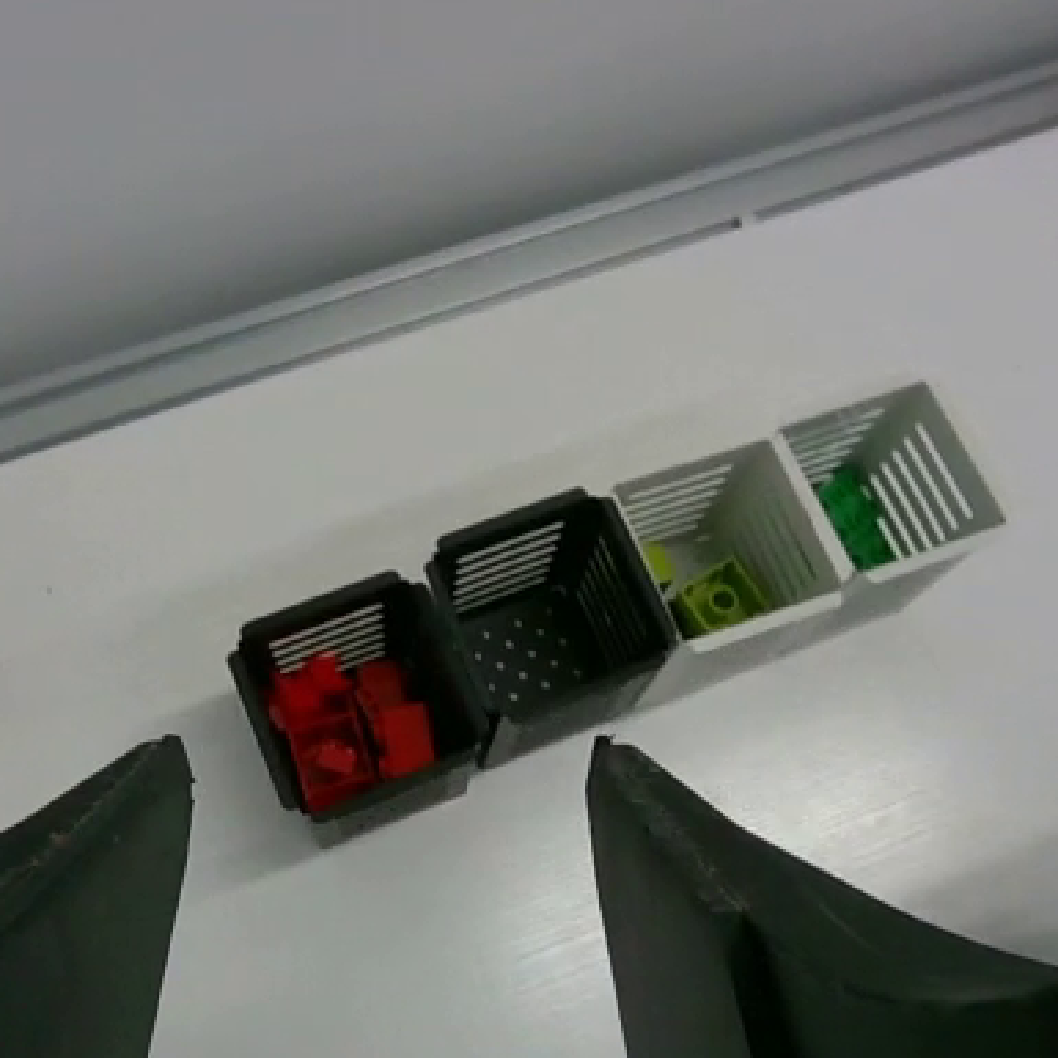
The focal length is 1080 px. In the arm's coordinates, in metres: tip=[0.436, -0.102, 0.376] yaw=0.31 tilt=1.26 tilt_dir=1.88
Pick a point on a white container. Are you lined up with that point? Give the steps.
White container: at (737, 504)
Going straight down, the gripper lands at: (405, 979)
Error right in the image ~ 0.160 m
Error up in the image ~ 0.213 m
Image right, in the arm's axes = (cos(yaw), sin(yaw)) = (cos(0.31), sin(0.31)) = (0.952, 0.305)
Image up, in the arm's axes = (-sin(yaw), cos(yaw)) = (-0.305, 0.952)
Move = error right * image right + error up * image up = 0.160 * (0.952, 0.305) + 0.213 * (-0.305, 0.952) = (0.087, 0.252) m
New position = tip + move = (0.436, -0.102) + (0.087, 0.252) = (0.523, 0.150) m
Distance to move = sqrt(0.087**2 + 0.252**2) = 0.267 m
Lined up (within 0.02 m)? 0.267 >= 0.02, so no
